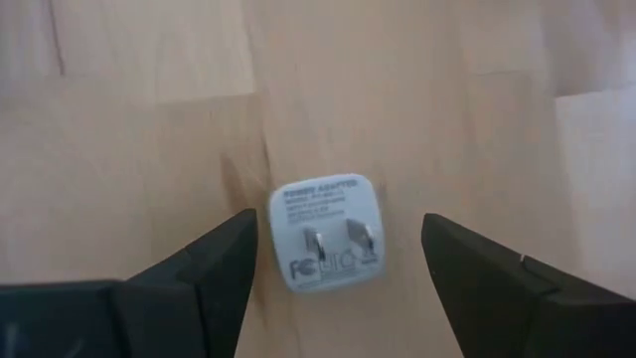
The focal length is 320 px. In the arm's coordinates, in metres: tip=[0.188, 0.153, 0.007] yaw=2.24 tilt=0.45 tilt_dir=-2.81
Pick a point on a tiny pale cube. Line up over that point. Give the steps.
Tiny pale cube: at (325, 231)
Going straight down, the gripper lands at: (348, 233)
Offset right in the image ≈ -0.012 m
Offset up in the image ≈ 0.003 m
Image right, in the arm's axes = (cos(yaw), sin(yaw)) = (cos(2.24), sin(2.24)) = (-0.620, 0.784)
Image up, in the arm's axes = (-sin(yaw), cos(yaw)) = (-0.784, -0.620)
Move = offset right × image right + offset up × image up = -0.012 × (-0.620, 0.784) + 0.003 × (-0.784, -0.620) = (0.005, -0.011) m
Goal = tip + move = (0.188, 0.153) + (0.005, -0.011) = (0.193, 0.142) m
Distance to move = √(0.005² + (-0.011)²) = 0.012 m
Lined up already (within 0.02 m)? 0.012 < 0.02, so yes
